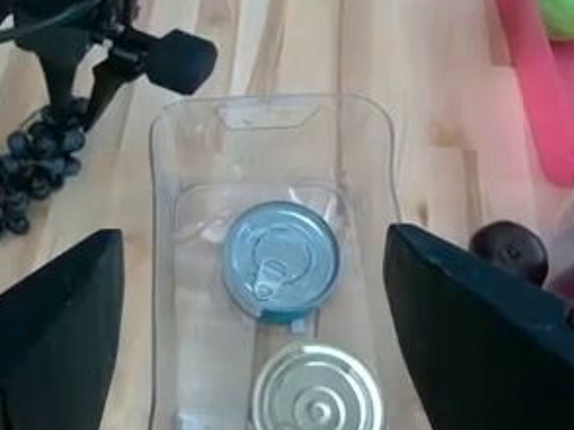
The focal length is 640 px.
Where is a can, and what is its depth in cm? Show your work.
Position in the image: (317, 403)
Endpoints: (252, 412), (383, 412)
Span in the image = 383 - 252 = 131 px
True span ≈ 8.2 cm
Depth = focal length * true span / span in the image = 640 * 8.2 / 131 = 40.1 cm
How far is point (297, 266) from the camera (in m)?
0.462
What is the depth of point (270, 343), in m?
0.468
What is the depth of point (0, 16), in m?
0.452
